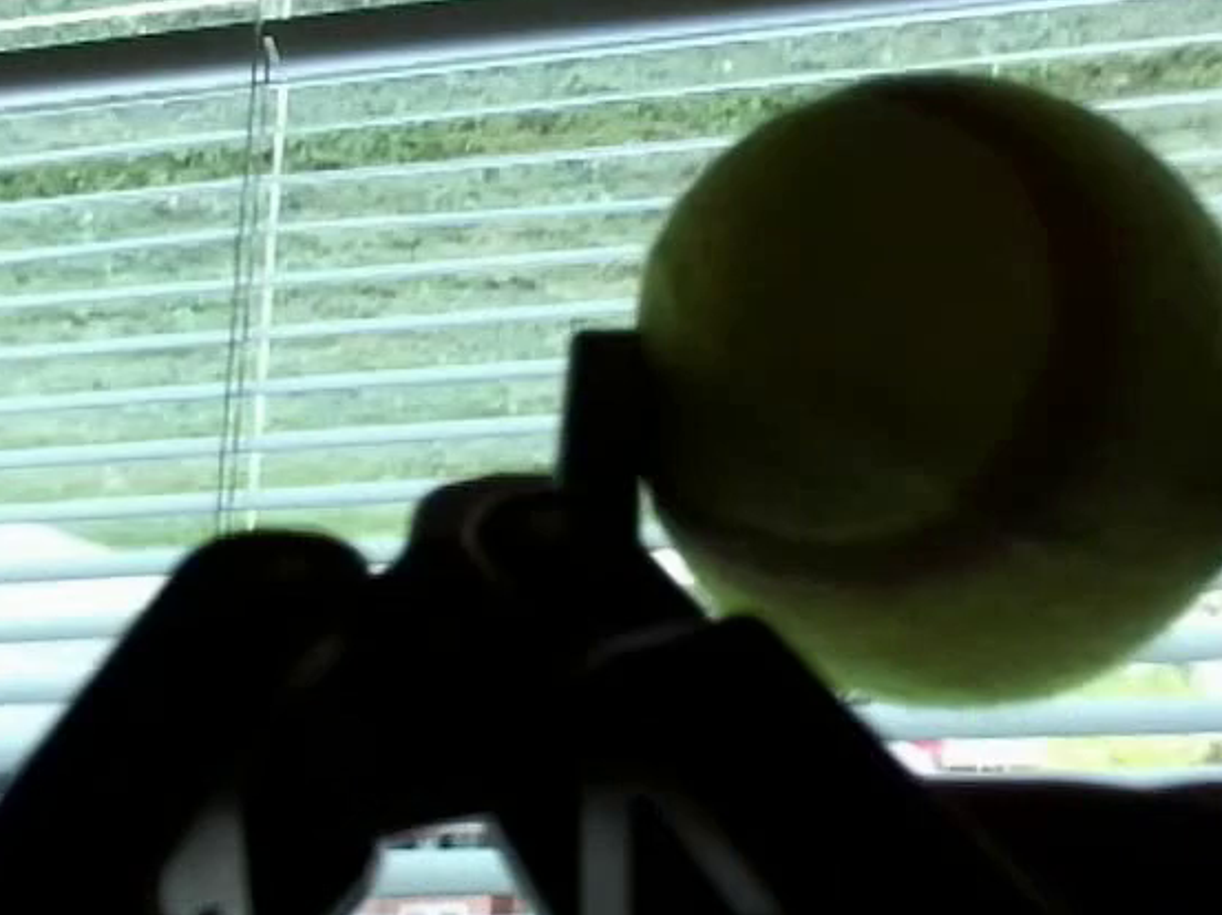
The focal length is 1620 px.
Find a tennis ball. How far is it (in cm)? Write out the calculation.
Pixel: (951, 325)
Opposite edges: (951, 76), (951, 701)
Span in the image = 701 − 76 = 625 px
Real span ≈ 5.6 cm
Distance = focal length × real span / span in the image = 1620 × 5.6 / 625 = 14.5 cm
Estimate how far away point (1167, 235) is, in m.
0.141
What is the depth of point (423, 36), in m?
0.578
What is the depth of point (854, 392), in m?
0.135
